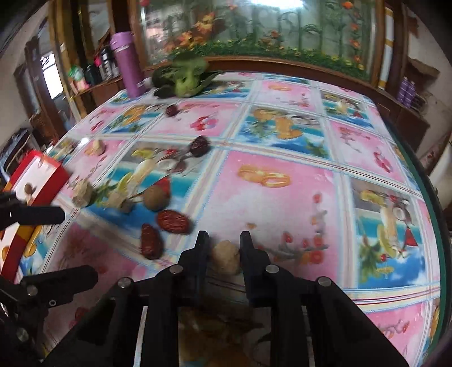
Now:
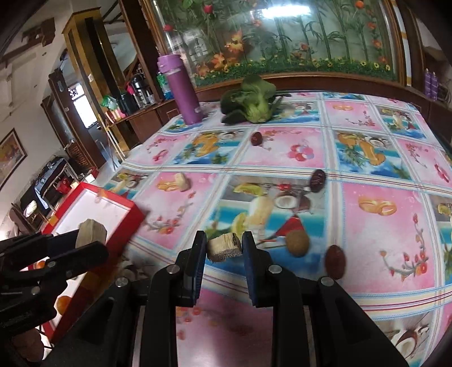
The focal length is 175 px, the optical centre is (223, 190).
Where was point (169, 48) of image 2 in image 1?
[142, 23]
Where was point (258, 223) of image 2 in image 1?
[137, 181]
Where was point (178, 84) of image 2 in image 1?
[125, 60]
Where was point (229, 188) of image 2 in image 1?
[129, 152]
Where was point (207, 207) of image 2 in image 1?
[109, 167]
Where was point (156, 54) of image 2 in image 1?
[128, 27]
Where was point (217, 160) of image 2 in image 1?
[133, 129]
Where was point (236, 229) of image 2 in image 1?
[119, 185]
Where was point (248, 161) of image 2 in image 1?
[156, 129]
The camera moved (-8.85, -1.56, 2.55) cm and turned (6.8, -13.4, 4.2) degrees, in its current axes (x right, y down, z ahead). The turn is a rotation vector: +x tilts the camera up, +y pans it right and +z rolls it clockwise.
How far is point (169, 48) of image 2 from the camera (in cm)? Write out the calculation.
Match in image 1: (142, 23)
Lens distortion: too large to triangulate
Depth by eye ≈ 101.6 cm
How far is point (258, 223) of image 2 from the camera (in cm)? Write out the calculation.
Match in image 1: (137, 181)
Lens distortion: too large to triangulate
Depth by eye ≈ 17.1 cm
